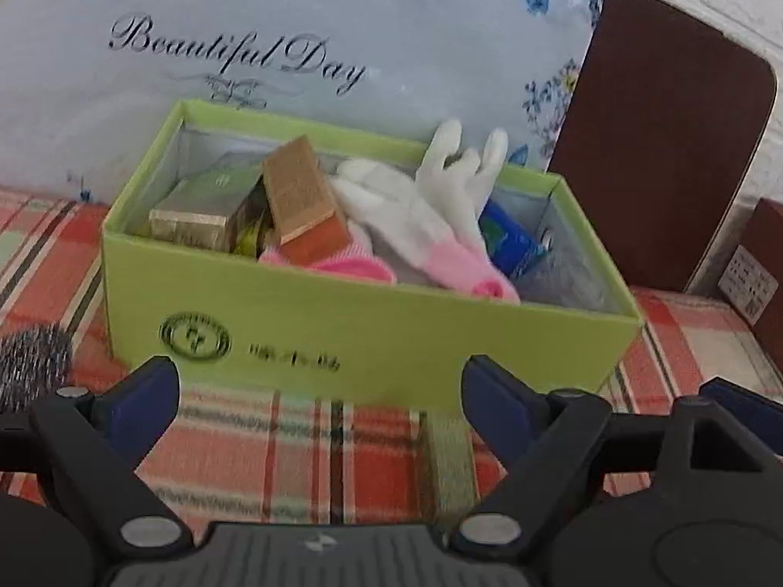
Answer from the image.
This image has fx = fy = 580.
Prompt: From the camera's own point of view, is the steel wool scourer toward its left or right?
Response: Left

Prompt: After spinning the image half a turn, is the steel wool scourer on the left-hand side?
Response: No

